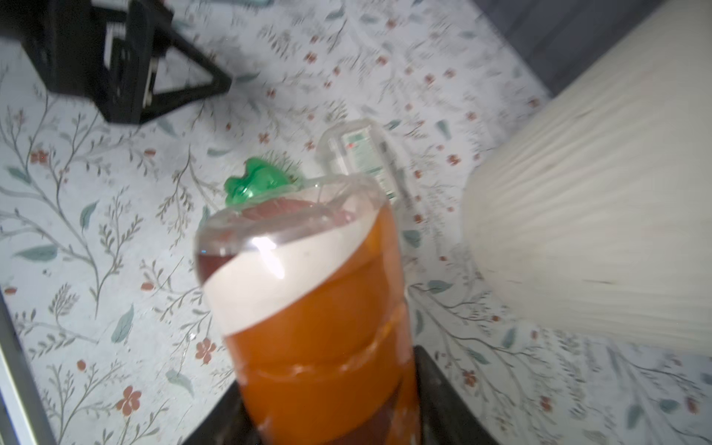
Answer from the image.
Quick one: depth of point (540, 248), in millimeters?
Around 207 millimeters.
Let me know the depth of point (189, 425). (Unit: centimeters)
Around 20.9 centimeters.
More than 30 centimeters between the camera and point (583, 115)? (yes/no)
No.
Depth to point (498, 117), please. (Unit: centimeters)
Around 37.5 centimeters.
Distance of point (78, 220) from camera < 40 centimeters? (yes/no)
Yes.
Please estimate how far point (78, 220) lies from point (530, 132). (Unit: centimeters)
Around 43.7 centimeters.
